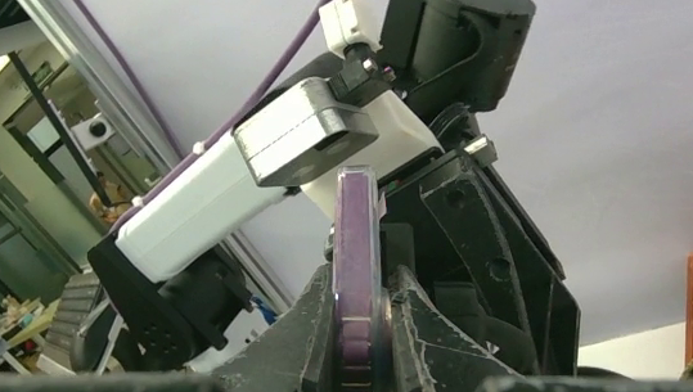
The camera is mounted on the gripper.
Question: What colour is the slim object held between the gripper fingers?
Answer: The slim object is purple with clear, transparent edges.

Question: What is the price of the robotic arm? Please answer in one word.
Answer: Unknown

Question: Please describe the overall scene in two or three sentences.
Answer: A tilted view shows a robotic arm with black and white parts, set against a pale, plain surface. In the foreground, dark gripper fingers hold a slim object upright. Part of a cluttered room is visible on the left side.

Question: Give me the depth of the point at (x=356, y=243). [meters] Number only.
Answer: 0.129

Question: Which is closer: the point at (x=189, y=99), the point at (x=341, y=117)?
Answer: point at (x=341, y=117)

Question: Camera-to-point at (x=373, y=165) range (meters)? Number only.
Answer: 0.231

